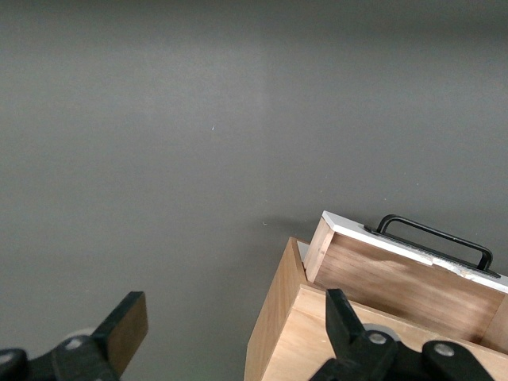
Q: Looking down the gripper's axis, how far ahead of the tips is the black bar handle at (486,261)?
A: About 10.7 in.
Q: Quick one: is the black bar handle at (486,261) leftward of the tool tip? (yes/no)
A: No.
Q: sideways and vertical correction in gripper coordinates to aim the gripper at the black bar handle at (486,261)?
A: 13.4 in right and 2.3 in down.
